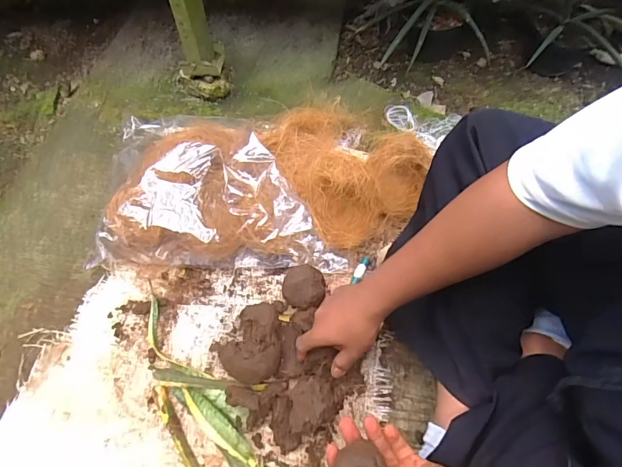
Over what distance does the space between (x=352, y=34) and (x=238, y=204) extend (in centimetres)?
61.6

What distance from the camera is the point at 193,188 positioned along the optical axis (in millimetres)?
672

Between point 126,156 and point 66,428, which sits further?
point 126,156

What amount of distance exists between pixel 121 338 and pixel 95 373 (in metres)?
0.058

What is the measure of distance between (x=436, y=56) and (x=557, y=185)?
2.537 ft

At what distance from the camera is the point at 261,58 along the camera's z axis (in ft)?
3.215

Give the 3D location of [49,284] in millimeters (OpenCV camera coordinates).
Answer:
(-463, 85, 741)

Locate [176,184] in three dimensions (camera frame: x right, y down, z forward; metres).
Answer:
(-0.222, -0.083, 0.671)

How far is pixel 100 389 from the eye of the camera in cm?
64.3

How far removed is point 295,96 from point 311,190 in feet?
1.059

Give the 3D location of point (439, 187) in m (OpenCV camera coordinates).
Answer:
(0.189, -0.071, 0.597)

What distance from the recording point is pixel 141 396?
0.637 meters

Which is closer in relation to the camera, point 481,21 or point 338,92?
point 338,92

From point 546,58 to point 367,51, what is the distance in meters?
0.407

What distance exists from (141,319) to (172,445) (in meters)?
0.194

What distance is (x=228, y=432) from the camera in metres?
0.592

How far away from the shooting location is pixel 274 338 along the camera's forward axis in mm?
598

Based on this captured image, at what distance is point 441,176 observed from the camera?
1.936 ft

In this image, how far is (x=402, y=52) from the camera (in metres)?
0.957

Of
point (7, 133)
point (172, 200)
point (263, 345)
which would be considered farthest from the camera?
point (7, 133)

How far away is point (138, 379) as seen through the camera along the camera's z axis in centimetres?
65.0

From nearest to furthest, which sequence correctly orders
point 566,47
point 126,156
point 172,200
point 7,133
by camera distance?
point 172,200
point 126,156
point 566,47
point 7,133

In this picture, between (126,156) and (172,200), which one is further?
(126,156)
